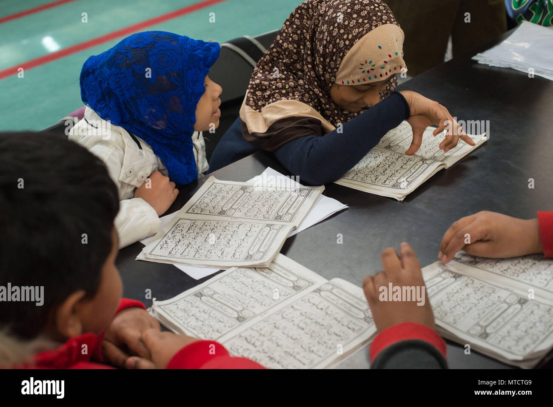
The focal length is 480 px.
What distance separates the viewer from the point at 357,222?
0.99 meters

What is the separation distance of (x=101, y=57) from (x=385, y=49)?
2.32 ft

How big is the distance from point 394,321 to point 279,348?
17cm

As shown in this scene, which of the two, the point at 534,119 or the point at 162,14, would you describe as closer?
the point at 534,119

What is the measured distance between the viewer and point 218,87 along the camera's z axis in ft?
4.10

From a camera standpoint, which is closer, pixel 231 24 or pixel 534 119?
pixel 534 119

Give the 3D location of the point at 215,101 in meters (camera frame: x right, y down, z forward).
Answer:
(-0.16, -0.27, 1.26)

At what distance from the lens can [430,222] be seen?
3.16 feet

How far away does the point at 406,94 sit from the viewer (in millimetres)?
1224

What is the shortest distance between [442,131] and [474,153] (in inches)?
3.8

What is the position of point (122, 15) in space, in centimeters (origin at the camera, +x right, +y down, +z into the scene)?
(-158, -193, 488)

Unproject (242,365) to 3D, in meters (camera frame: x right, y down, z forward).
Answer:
(-0.04, 0.21, 0.62)

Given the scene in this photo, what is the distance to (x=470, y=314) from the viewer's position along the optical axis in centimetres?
73

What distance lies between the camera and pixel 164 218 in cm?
108

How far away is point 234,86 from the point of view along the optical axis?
1695 millimetres

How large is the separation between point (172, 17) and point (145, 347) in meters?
4.60

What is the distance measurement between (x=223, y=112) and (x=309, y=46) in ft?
1.54

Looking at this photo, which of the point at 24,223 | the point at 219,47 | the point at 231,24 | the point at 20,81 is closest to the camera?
the point at 24,223

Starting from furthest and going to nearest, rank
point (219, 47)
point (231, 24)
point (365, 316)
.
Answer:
point (231, 24) → point (219, 47) → point (365, 316)

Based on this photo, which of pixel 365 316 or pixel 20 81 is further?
pixel 20 81

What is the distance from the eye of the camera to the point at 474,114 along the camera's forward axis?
4.53 ft

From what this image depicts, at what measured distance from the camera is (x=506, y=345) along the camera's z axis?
0.67m

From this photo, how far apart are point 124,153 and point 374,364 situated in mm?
758
